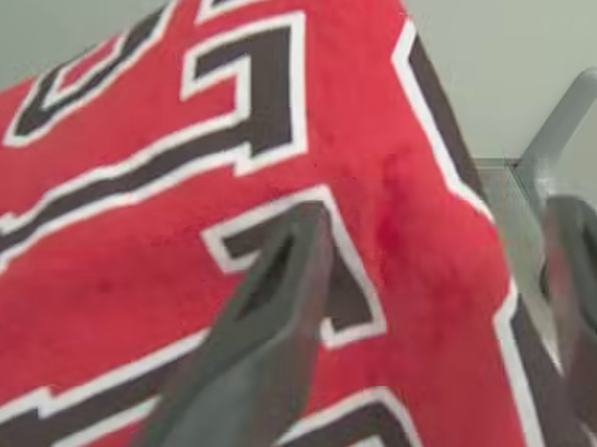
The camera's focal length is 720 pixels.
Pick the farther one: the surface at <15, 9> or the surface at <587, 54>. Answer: The surface at <587, 54>
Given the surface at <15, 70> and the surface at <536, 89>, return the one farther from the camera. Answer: The surface at <536, 89>
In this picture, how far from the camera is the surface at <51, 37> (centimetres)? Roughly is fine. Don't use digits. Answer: Fifty-nine centimetres
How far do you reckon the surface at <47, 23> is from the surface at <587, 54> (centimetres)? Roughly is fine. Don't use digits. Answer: Fifty-six centimetres
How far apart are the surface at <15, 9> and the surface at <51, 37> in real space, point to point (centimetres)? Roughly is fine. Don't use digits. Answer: Three centimetres
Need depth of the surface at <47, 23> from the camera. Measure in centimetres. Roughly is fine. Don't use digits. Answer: Fifty-eight centimetres
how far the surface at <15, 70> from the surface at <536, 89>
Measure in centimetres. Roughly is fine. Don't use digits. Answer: Fifty-four centimetres
